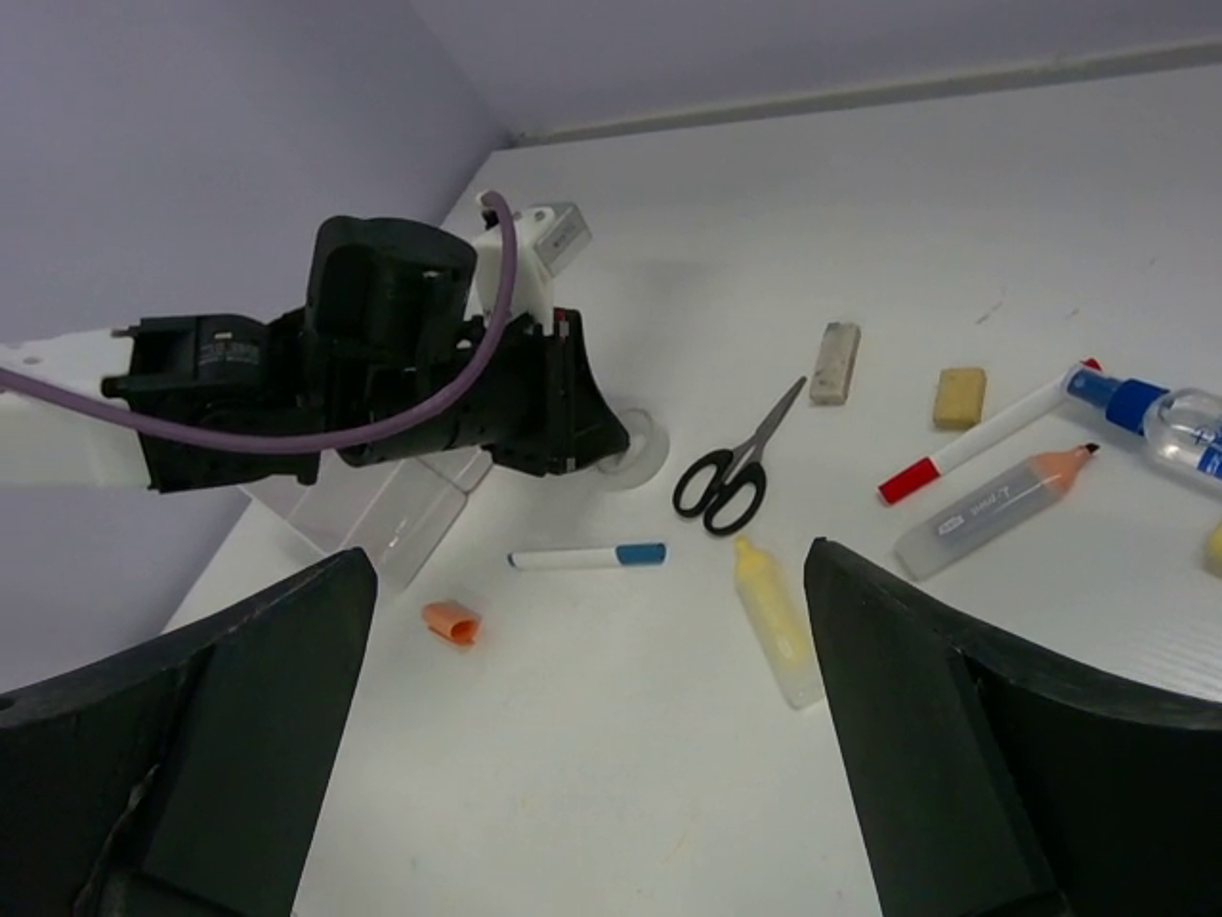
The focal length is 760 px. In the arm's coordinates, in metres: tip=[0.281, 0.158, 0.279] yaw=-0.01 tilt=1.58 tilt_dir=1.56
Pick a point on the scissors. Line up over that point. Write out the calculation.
Scissors: at (736, 467)
Where the gripper would land: (916, 841)
Gap right in the image ≈ -0.050 m
Gap up in the image ≈ 0.217 m
Image right, in the arm's axes = (cos(yaw), sin(yaw)) = (cos(-0.01), sin(-0.01)) = (1.000, -0.010)
Image up, in the arm's axes = (-sin(yaw), cos(yaw)) = (0.010, 1.000)
Move = gap right * image right + gap up * image up = -0.050 * (1.000, -0.010) + 0.217 * (0.010, 1.000) = (-0.048, 0.217) m
Target = tip + move = (0.281, 0.158) + (-0.048, 0.217) = (0.233, 0.375) m
Distance to move = sqrt((-0.048)^2 + 0.217^2) = 0.222 m
Lined up before moving (within 0.02 m)? 0.222 >= 0.02, so no
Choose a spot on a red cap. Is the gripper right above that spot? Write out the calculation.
Red cap: at (923, 472)
Where the gripper would land: (916, 841)
Gap right in the image ≈ 0.050 m
Gap up in the image ≈ 0.165 m
Image right, in the arm's axes = (cos(yaw), sin(yaw)) = (cos(-0.01), sin(-0.01)) = (1.000, -0.010)
Image up, in the arm's axes = (-sin(yaw), cos(yaw)) = (0.010, 1.000)
Move = gap right * image right + gap up * image up = 0.050 * (1.000, -0.010) + 0.165 * (0.010, 1.000) = (0.052, 0.165) m
Target = tip + move = (0.281, 0.158) + (0.052, 0.165) = (0.333, 0.323) m
Distance to move = sqrt(0.052^2 + 0.165^2) = 0.173 m
Lined up (within 0.02 m)? 0.173 >= 0.02, so no
